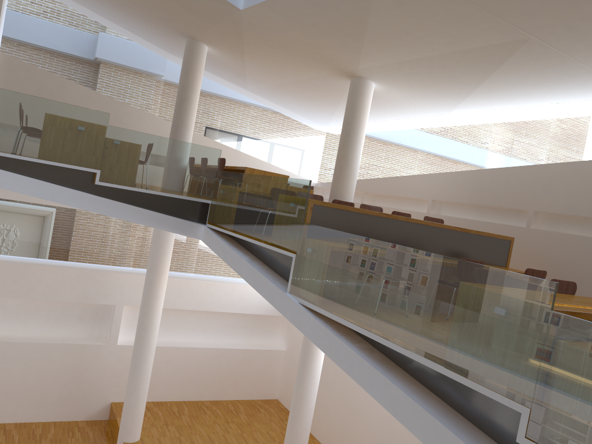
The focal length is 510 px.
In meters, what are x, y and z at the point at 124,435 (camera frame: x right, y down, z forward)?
(-3.37, 4.20, 10.07)

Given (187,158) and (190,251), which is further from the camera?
(190,251)

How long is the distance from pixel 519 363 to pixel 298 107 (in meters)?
10.1

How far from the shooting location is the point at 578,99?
23.4ft

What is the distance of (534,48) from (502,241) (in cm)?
243

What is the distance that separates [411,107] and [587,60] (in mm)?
4019

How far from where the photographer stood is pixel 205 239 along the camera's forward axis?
7.46 metres

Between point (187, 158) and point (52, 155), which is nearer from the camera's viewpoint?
point (52, 155)

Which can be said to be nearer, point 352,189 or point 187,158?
point 187,158

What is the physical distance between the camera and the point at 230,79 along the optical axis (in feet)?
39.1

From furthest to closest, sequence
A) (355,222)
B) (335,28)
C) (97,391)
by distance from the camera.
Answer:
(97,391), (335,28), (355,222)

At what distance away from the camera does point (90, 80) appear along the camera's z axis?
1096 cm

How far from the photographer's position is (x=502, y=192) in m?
8.11

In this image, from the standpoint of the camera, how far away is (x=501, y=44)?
19.8 feet

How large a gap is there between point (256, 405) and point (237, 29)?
9.07m

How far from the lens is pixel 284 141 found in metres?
13.1

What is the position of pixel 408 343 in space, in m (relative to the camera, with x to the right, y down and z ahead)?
(0.86, 0.93, 3.93)

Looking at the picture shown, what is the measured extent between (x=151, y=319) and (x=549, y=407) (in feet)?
27.2

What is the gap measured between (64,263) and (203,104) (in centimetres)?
474

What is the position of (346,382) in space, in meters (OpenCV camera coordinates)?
(1.09, 3.45, 11.04)

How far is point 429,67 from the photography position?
24.3ft

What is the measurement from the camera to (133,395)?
32.9ft

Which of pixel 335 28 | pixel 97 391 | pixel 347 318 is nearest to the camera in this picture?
pixel 347 318
